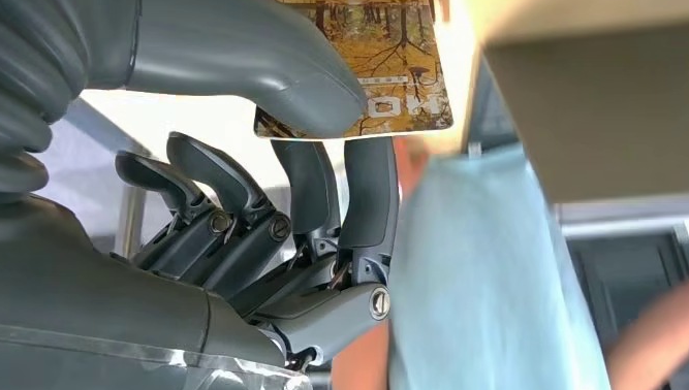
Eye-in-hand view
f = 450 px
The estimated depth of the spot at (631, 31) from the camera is 418mm.
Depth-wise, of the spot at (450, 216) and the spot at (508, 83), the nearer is the spot at (508, 83).
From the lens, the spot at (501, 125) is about 562mm away.
